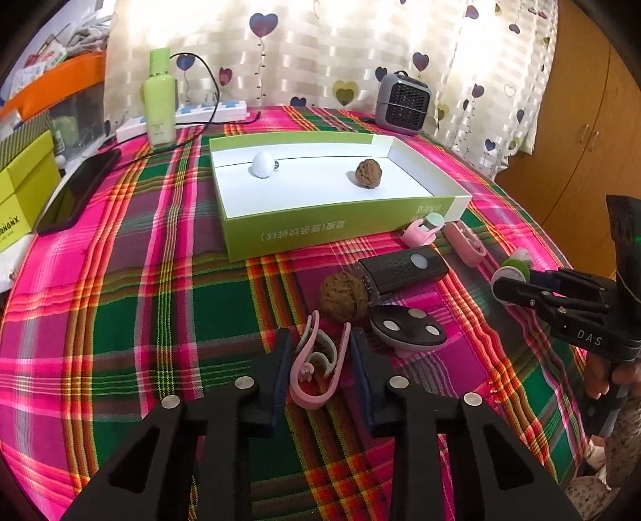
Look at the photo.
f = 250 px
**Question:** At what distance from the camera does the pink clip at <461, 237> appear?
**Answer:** 197 millimeters

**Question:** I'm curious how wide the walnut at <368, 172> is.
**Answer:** 27 millimeters

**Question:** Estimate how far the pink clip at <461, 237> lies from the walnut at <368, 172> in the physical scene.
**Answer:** 111 millimeters

